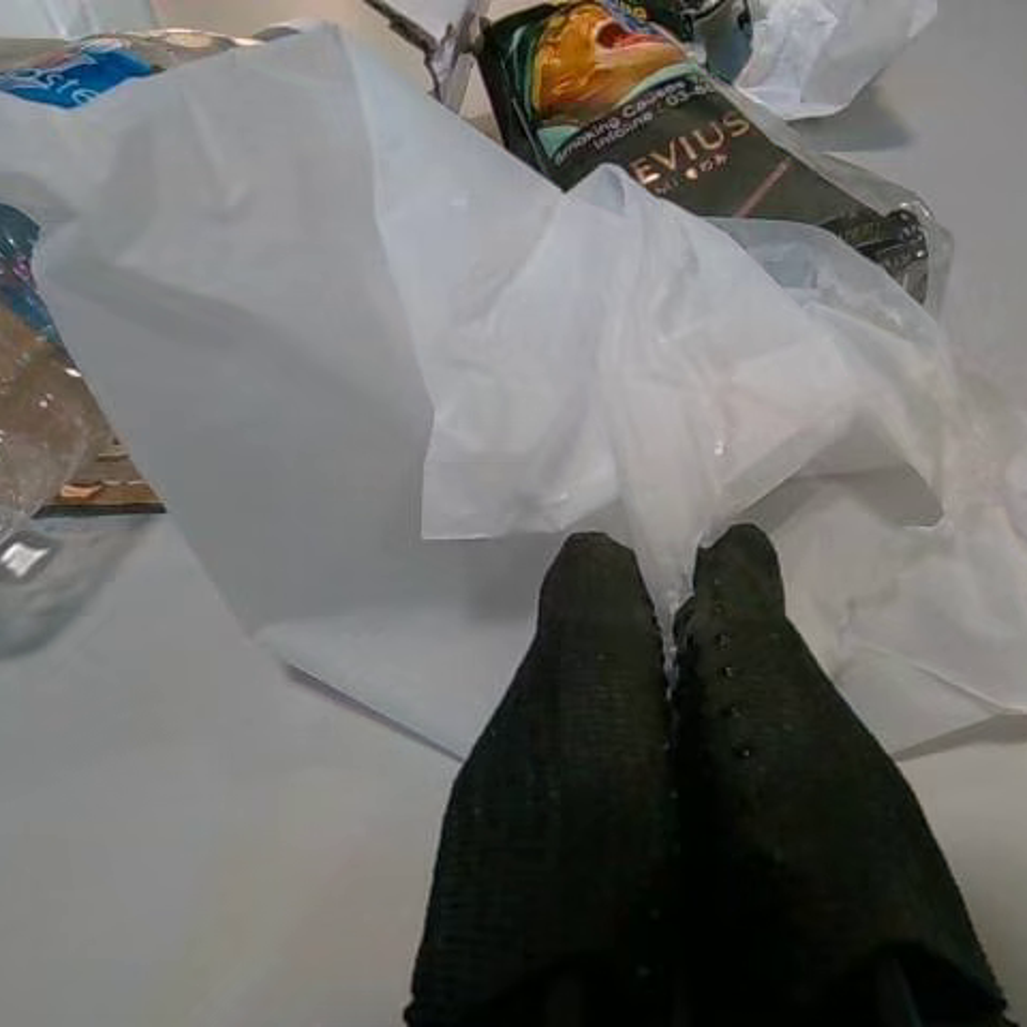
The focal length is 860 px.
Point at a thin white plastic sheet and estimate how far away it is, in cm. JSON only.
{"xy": [349, 330], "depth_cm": 9.7}
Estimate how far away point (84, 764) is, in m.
0.112
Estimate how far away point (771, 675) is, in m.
0.068
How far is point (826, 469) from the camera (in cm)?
10.9
